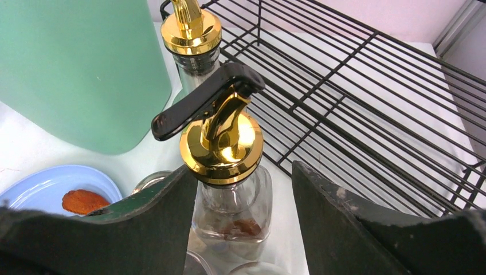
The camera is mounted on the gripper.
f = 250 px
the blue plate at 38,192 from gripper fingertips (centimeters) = 36.7
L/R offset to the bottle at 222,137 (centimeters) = left by 0.8
